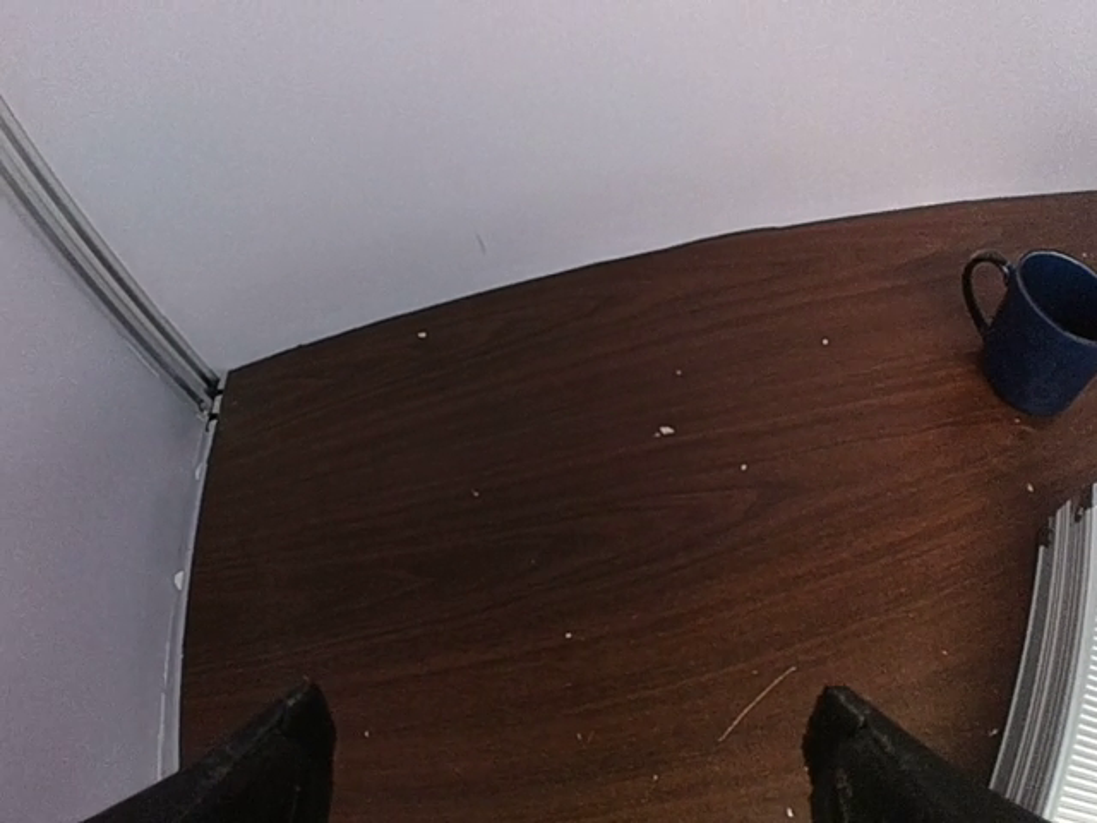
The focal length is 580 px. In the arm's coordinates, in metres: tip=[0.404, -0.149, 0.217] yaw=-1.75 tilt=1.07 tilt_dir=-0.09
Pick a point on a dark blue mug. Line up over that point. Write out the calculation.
Dark blue mug: pixel (1041, 333)
Spot straight below the gripper: (632, 773)
Offset right in the image ≈ 0.274 m
Offset up in the image ≈ 0.198 m
Image right, in the arm's axes = (cos(yaw), sin(yaw)) = (cos(-1.75), sin(-1.75)) = (-0.178, -0.984)
Image up, in the arm's axes = (-sin(yaw), cos(yaw)) = (0.984, -0.178)
Move = offset right × image right + offset up × image up = 0.274 × (-0.178, -0.984) + 0.198 × (0.984, -0.178) = (0.146, -0.305) m
Goal = tip + move = (0.404, -0.149) + (0.146, -0.305) = (0.550, -0.454) m
Distance to move = √(0.146² + (-0.305)²) = 0.338 m
Lined up before the move (within 0.02 m)? 0.338 ≥ 0.02, so no
